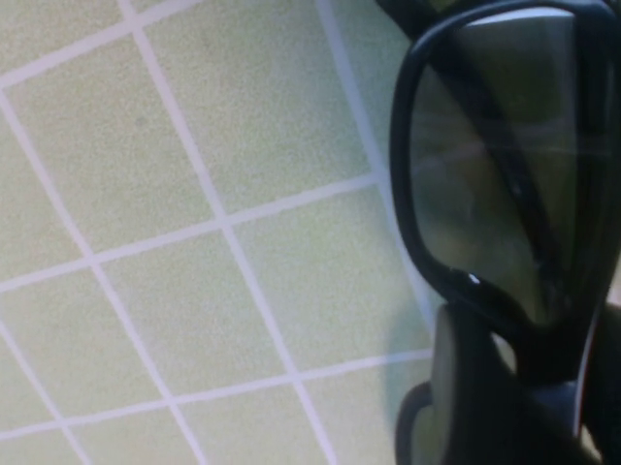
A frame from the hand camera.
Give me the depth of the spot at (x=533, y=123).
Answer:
Around 120 mm
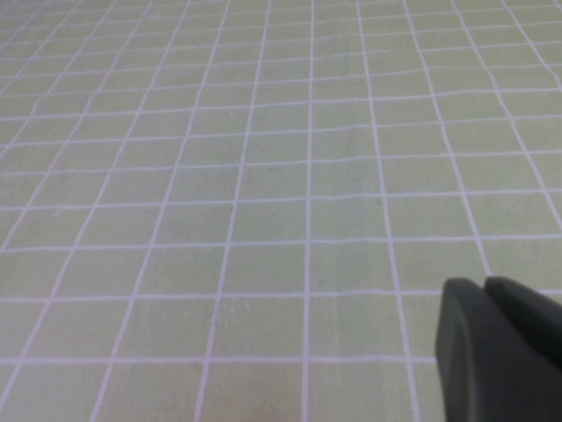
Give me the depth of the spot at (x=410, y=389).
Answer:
Around 284 mm
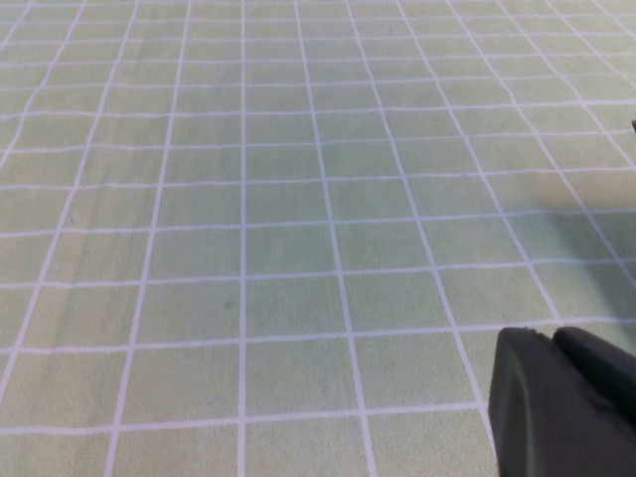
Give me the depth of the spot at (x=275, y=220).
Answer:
Around 344 mm
